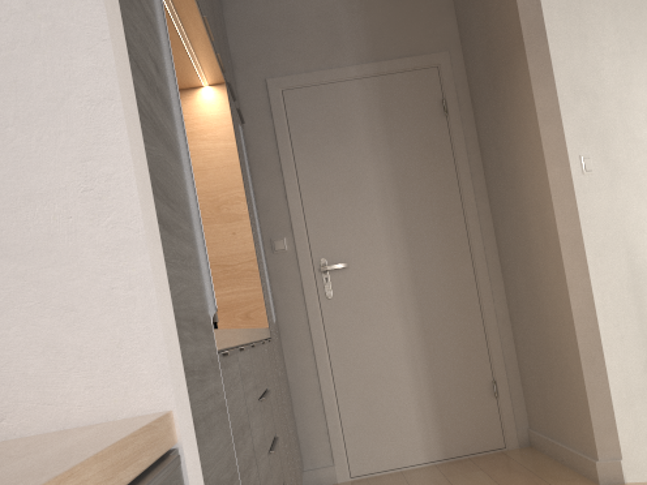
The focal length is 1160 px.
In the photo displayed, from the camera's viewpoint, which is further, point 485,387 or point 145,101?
point 485,387

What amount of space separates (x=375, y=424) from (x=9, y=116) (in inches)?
185

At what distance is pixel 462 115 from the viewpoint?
6.11m

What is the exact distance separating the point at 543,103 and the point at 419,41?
170 cm

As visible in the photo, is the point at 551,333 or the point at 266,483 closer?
the point at 266,483

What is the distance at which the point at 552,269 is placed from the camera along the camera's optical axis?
15.6ft

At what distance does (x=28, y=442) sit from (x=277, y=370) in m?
3.51

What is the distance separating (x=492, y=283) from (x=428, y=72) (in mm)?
1165

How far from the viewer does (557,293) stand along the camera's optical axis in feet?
15.6

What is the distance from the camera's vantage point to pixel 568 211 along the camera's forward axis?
178 inches

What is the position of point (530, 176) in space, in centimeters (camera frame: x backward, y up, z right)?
(-491, 28, 88)

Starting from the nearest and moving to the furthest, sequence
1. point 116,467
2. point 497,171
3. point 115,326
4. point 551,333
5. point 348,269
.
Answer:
point 116,467 → point 115,326 → point 551,333 → point 497,171 → point 348,269

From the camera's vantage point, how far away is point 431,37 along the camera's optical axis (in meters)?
6.14

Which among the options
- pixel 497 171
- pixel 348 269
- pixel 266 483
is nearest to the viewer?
pixel 266 483

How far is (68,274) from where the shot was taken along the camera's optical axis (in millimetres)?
1463

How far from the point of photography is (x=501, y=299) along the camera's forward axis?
6045 mm

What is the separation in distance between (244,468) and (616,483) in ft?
8.22

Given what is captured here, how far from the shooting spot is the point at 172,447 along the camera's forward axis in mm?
1448

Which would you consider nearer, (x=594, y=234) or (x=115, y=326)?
(x=115, y=326)

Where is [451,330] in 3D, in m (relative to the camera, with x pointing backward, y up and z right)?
(-6.03, -0.46, 0.67)

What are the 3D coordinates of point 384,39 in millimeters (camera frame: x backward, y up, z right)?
(-6142, 1065, 323)

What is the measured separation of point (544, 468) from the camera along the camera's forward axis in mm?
5148

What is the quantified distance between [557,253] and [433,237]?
149cm
